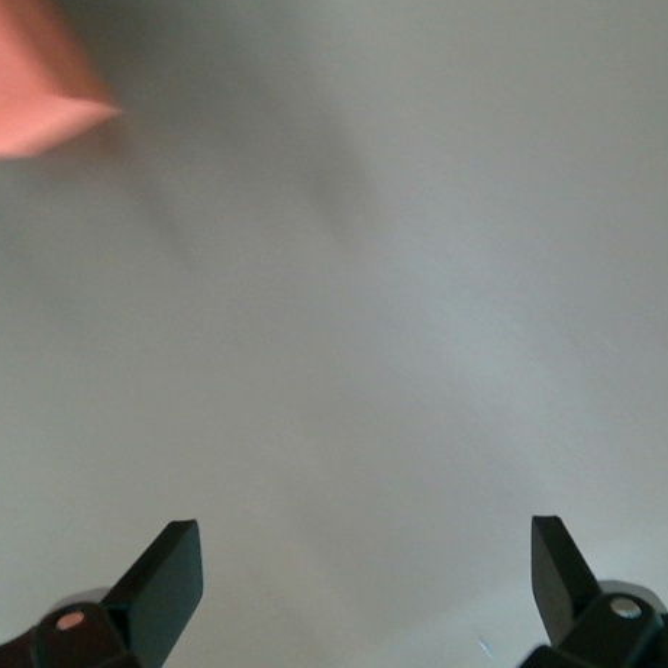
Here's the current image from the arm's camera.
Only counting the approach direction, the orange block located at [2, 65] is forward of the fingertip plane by 99 mm.
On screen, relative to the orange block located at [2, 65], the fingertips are lower.
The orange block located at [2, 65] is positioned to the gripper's left.
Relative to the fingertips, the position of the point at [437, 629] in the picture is lower.
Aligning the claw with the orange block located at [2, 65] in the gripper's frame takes 163 mm left and 161 mm up.
